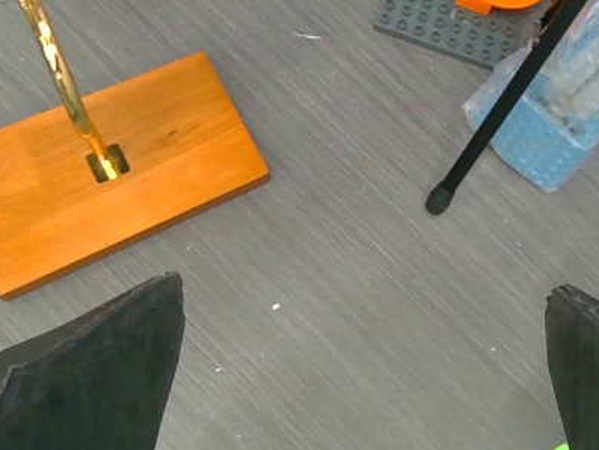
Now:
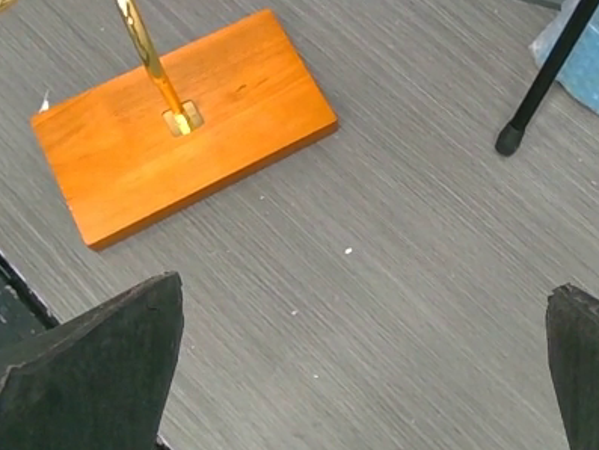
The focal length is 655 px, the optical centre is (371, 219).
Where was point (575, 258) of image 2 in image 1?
[498, 320]
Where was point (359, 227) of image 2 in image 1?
[288, 282]
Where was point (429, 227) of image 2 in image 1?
[358, 284]
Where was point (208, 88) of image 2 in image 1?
[136, 132]
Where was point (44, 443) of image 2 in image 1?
on the gripper
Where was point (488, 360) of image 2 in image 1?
[411, 420]
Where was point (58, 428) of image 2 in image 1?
on the gripper
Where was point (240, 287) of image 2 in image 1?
hidden
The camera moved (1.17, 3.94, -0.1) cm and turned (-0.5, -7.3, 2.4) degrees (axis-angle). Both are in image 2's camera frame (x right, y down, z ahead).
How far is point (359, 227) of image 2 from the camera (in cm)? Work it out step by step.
Same point in image 1: (288, 282)
Lens distortion: small
Without the rotation = (288, 282) rotated by (0.5, 7.3, -2.4) degrees = (374, 277)
Parallax in y = 277 − 227 = 50 px
Pixels from centre = 277 − 219 = 58 px
Depth = (focal length × move down − pixels from centre × move ahead) ÷ parallax = (655 × 3.94 − 58 × (-0.1)) ÷ 50 = (2580.7 − (-5.8)) ÷ 50 = 2586.5 ÷ 50 = 51.7 cm
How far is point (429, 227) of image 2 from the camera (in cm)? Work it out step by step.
Same point in image 1: (358, 284)
Lens distortion: small
Without the rotation = (358, 284) rotated by (0.5, 7.3, -2.4) degrees = (444, 277)
Parallax in y = 277 − 227 = 50 px
Pixels from centre = 277 − 219 = 58 px
Depth = (focal length × move down − pixels from centre × move ahead) ÷ parallax = (655 × 3.94 − 58 × (-0.1)) ÷ 50 = (2580.7 − (-5.8)) ÷ 50 = 2586.5 ÷ 50 = 51.7 cm
